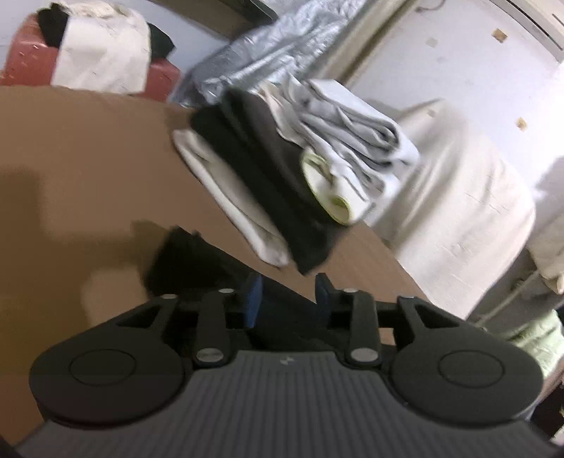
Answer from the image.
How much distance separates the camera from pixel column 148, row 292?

Approximately 8.3 in.

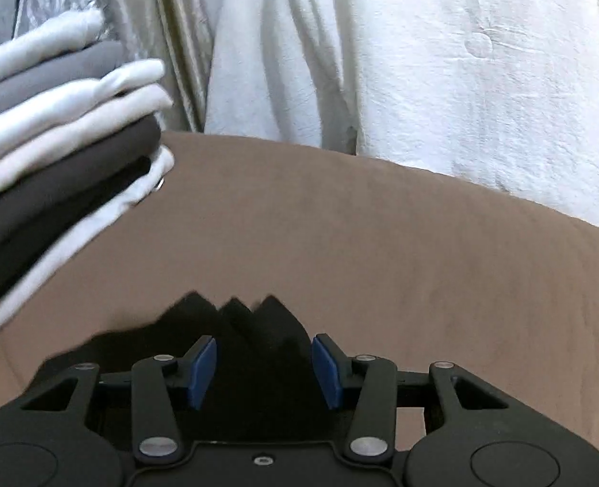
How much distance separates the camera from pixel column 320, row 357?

Approximately 4.6 in.

